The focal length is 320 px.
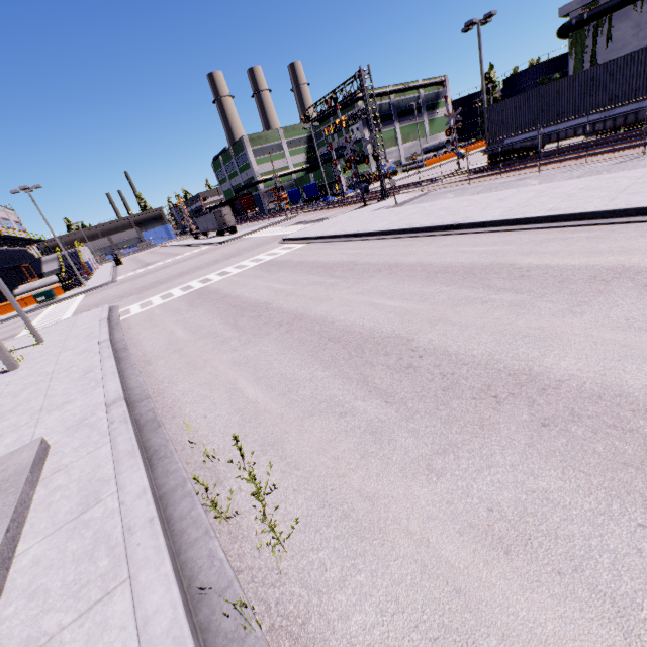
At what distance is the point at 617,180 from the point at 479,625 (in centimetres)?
1387

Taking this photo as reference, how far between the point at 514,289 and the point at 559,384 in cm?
304

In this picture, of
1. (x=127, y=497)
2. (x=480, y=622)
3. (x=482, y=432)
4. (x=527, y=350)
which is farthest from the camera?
(x=527, y=350)

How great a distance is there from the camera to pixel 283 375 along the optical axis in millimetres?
5961

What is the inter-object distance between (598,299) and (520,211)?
6605mm

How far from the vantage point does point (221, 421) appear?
5.21 metres

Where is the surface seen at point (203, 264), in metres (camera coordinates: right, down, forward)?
(-9.08, -4.48, 24.53)

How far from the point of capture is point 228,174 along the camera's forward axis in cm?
7706

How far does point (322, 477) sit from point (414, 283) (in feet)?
19.2

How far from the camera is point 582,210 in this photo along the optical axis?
873 cm

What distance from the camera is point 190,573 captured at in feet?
9.87

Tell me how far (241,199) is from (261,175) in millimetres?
6799

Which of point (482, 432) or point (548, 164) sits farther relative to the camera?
point (548, 164)

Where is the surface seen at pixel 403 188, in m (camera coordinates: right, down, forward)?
(7.84, -13.17, 31.56)

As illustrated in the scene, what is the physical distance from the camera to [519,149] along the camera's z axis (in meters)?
22.2

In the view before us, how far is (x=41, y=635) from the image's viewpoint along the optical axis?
269 cm

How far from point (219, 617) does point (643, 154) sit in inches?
810

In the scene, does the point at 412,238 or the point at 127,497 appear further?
the point at 412,238

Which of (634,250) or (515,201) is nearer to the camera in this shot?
(634,250)

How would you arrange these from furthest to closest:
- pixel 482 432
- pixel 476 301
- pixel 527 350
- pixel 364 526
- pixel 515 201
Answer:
1. pixel 515 201
2. pixel 476 301
3. pixel 527 350
4. pixel 482 432
5. pixel 364 526

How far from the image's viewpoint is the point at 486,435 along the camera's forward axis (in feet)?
11.6

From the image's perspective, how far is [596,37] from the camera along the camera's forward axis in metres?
29.2

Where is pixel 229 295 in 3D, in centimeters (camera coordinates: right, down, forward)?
(-371, -110, 1285)
